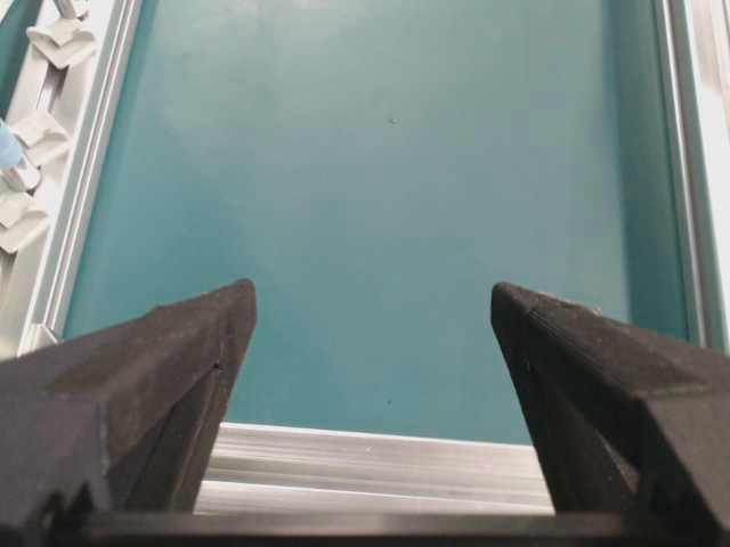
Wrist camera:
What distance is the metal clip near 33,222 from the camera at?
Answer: 10.3 in
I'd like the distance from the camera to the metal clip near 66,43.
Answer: 11.3 in
